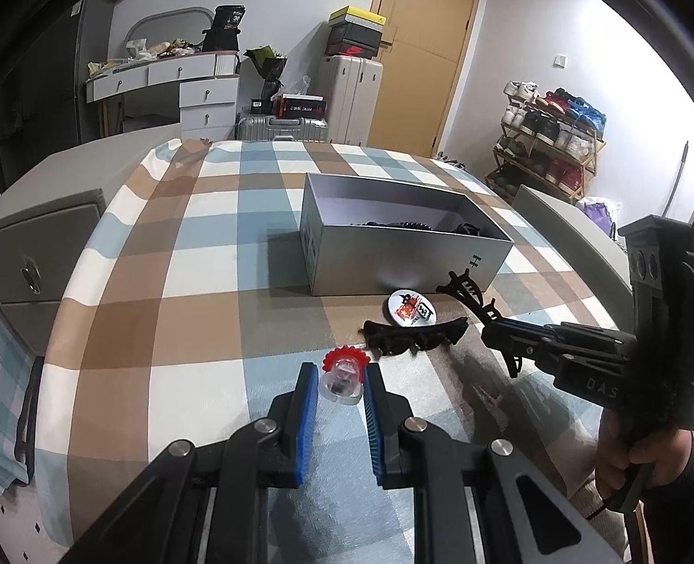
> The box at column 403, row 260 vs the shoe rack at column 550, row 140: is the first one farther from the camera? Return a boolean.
false
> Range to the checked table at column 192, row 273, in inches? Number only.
8.4
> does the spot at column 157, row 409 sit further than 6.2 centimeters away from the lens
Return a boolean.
true
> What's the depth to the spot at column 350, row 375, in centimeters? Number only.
11.9
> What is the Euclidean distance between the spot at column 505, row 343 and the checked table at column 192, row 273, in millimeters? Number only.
248
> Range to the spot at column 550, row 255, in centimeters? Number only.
40.2
